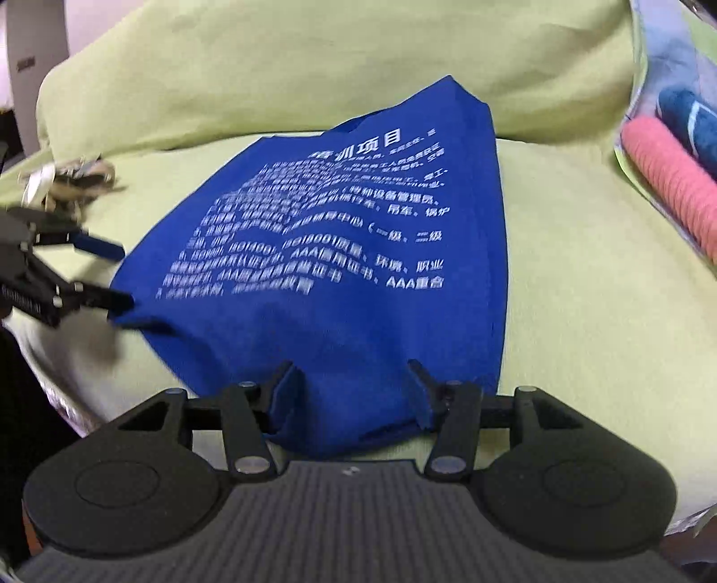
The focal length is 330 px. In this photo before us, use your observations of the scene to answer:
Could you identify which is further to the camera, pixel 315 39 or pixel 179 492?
pixel 315 39

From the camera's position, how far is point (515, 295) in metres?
0.187

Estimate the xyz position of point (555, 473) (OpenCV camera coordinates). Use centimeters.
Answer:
(3.9, 3.6, 4.7)

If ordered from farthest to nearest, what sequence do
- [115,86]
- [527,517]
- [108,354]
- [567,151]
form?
1. [115,86]
2. [567,151]
3. [108,354]
4. [527,517]

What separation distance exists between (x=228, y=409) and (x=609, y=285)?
23.8 cm

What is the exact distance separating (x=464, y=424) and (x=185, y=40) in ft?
2.645

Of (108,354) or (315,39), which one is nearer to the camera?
(108,354)

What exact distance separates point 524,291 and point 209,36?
2.358ft

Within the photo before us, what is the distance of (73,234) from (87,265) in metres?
0.090

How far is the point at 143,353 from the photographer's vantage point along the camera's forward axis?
0.183 m

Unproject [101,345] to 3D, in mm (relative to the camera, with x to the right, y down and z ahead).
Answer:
(-188, 43, 194)

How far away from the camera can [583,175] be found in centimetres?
35.2

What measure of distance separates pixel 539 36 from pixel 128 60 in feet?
2.929

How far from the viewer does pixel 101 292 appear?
0.584ft

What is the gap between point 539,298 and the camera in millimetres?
182

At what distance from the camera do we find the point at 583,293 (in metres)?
0.180

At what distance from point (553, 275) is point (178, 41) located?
2.637 ft

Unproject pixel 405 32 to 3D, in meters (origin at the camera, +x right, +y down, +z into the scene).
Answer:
(0.087, -0.416, 0.416)

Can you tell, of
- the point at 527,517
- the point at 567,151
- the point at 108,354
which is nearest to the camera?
the point at 527,517

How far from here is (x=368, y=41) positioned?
44.1 cm

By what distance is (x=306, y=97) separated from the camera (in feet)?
1.744

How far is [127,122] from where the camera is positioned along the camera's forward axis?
25.07 inches

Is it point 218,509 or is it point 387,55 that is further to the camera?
point 387,55
